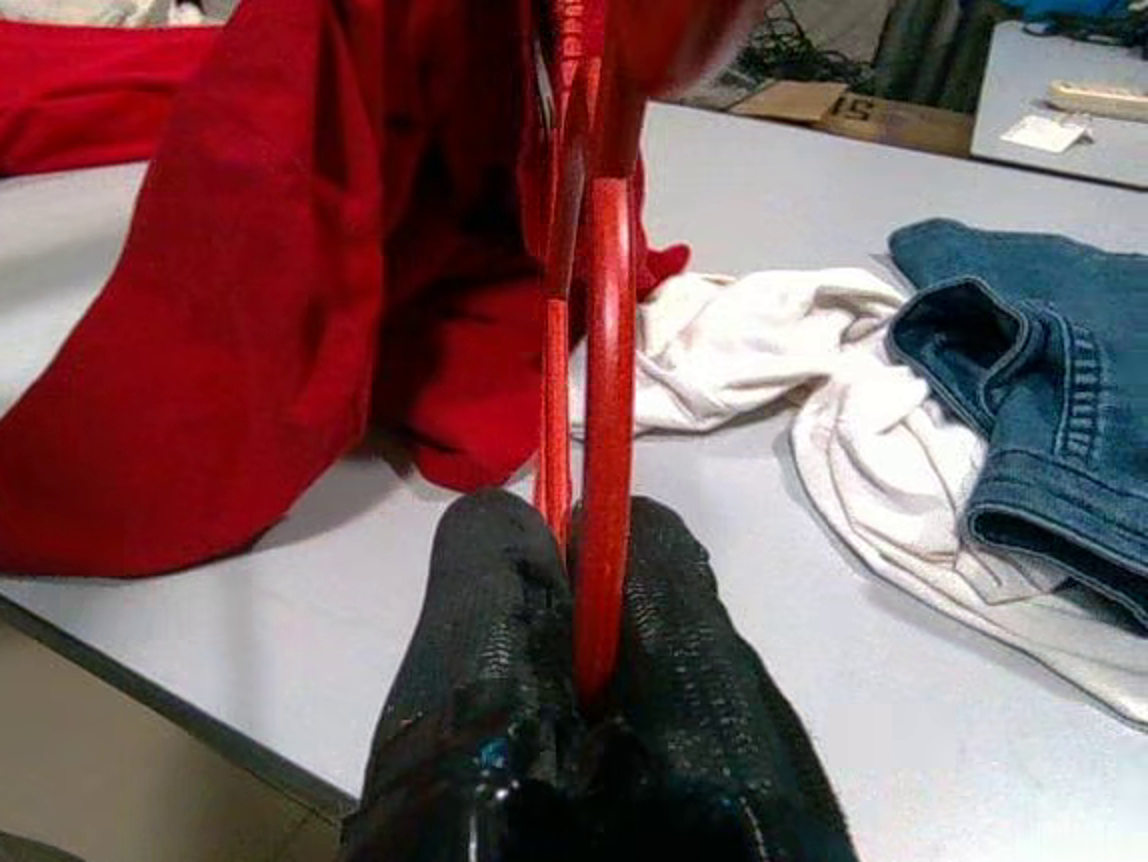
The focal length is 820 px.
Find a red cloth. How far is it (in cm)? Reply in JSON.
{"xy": [329, 261], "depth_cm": 24.9}
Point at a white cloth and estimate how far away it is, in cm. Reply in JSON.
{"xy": [889, 465], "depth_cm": 29.9}
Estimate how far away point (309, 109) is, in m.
0.232
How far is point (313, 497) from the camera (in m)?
0.298
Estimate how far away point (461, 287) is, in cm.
34.2
